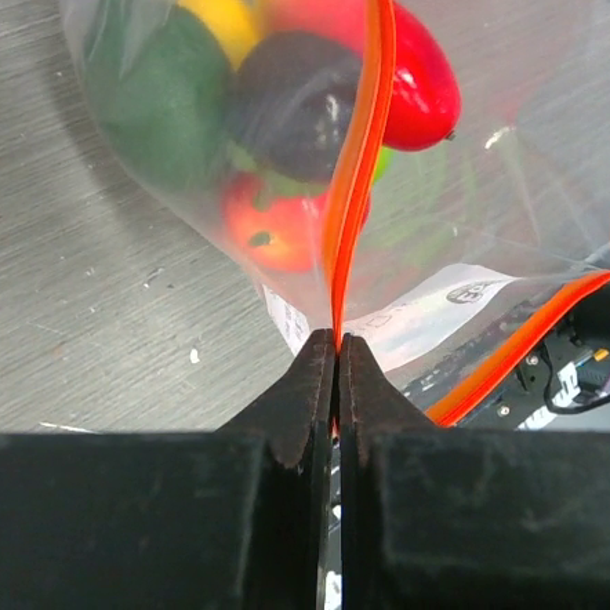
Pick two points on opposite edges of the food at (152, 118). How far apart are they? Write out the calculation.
True size: about 10.4 cm
Edge pixels: (148, 184), (161, 2)
Apparent size = sqrt((161 - 148)^2 + (184 - 2)^2) = 182 px
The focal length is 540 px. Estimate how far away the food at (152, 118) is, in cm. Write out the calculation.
Distance from the camera = focal length * true size / apparent size = 540 * 10.4 / 182 = 30.9 cm
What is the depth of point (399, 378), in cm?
44.8
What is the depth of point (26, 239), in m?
0.307
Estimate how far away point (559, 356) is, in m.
0.529
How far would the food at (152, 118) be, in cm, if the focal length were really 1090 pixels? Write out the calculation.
Distance from the camera = focal length * true size / apparent size = 1090 * 10.4 / 182 = 62.3 cm
